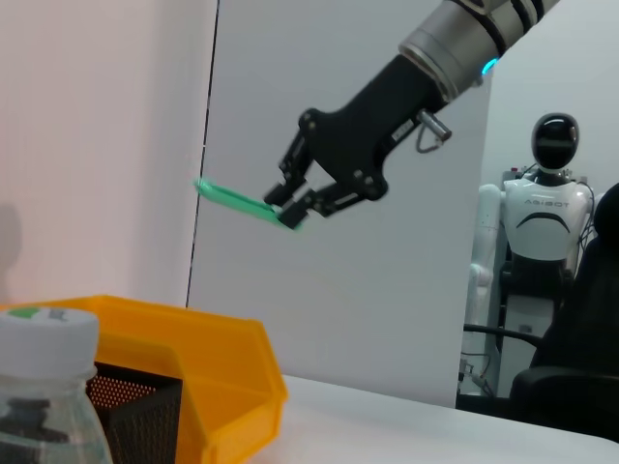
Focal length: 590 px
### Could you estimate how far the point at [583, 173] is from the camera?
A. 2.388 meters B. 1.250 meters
A

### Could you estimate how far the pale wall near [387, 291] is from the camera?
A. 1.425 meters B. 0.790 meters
B

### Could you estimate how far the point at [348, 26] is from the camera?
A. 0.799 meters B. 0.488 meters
A

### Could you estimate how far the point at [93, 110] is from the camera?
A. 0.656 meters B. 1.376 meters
A

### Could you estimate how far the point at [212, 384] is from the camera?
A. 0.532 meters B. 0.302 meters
A

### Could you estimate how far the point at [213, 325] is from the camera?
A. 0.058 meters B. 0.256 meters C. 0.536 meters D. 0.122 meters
C

